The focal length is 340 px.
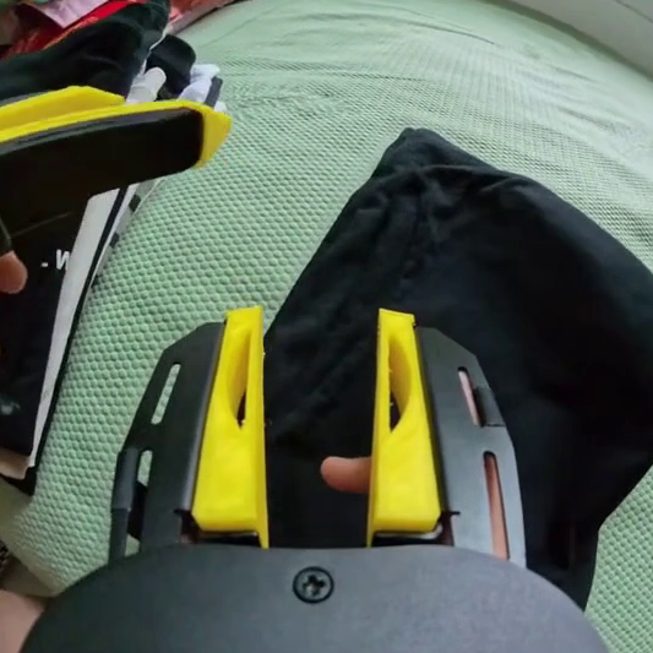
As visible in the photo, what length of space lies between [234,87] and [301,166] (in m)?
0.224

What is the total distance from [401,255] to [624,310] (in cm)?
17.4

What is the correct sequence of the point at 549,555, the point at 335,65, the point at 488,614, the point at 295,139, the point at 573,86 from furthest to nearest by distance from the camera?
the point at 573,86 > the point at 335,65 > the point at 295,139 > the point at 549,555 > the point at 488,614

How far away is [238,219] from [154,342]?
0.129 meters

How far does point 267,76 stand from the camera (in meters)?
0.416

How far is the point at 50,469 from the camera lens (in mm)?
212

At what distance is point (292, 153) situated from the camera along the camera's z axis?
0.330 m

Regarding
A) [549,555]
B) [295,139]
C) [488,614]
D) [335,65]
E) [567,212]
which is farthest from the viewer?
[335,65]

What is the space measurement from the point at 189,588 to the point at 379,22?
87.4cm

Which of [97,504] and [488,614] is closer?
[488,614]

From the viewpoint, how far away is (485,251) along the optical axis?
25.8 centimetres

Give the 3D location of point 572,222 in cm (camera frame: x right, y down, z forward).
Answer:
(20.4, -8.6, 23.3)

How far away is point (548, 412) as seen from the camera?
0.697ft

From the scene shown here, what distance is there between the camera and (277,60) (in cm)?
45.1

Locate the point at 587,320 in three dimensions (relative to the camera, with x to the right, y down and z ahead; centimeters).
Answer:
(19.1, -0.5, 20.7)

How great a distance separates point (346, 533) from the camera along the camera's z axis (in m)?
0.189

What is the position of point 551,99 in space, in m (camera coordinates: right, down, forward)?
(0.404, -0.406, 0.454)

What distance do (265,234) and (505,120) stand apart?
37.6 cm

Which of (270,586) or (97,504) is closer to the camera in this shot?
(270,586)

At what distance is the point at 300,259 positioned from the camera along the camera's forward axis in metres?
0.276

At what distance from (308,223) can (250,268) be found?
65mm

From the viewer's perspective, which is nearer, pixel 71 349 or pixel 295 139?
pixel 71 349

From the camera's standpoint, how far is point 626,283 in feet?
0.645
